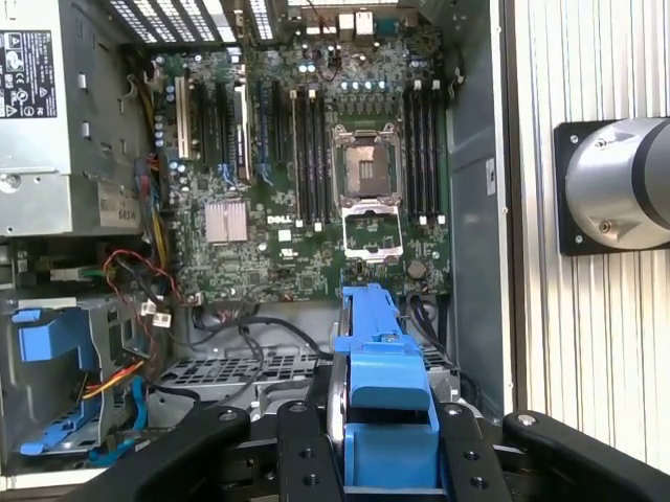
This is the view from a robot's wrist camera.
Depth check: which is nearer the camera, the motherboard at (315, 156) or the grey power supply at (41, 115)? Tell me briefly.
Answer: Going with the grey power supply.
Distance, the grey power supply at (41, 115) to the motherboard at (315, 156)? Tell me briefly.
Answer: About 25.1 cm apart.
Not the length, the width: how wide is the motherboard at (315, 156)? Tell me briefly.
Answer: About 31.1 cm across.
